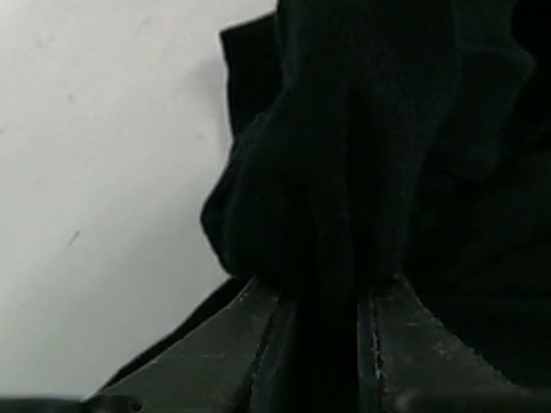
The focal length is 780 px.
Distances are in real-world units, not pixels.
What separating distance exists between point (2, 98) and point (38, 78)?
1.9cm

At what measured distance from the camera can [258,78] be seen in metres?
0.339

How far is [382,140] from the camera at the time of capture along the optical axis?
12.3cm

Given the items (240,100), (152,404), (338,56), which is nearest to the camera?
(152,404)

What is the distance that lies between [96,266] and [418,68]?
25.5 centimetres

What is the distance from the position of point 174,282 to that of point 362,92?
0.783 feet

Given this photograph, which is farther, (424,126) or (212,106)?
(212,106)

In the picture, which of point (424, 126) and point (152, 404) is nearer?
point (152, 404)

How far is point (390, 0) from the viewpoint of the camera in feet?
0.409

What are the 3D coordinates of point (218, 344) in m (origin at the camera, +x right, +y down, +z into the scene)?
(-0.007, 0.017, 0.097)

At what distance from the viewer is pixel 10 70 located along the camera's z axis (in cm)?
38.4

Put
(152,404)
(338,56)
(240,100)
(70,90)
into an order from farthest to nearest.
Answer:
1. (70,90)
2. (240,100)
3. (338,56)
4. (152,404)

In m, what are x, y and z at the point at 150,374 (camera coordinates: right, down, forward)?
(-0.014, 0.019, 0.090)

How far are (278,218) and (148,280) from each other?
23.2cm

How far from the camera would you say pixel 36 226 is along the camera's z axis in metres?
0.363

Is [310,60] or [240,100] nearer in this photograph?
[310,60]

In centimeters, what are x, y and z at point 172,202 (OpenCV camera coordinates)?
(-4.5, -0.2, 35.6)

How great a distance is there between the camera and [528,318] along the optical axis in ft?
0.905

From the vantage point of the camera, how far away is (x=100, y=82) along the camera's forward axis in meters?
0.376

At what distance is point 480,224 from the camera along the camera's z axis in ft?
0.922

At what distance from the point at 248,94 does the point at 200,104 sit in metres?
0.033

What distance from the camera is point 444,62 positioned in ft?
0.417

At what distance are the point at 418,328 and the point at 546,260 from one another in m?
0.196
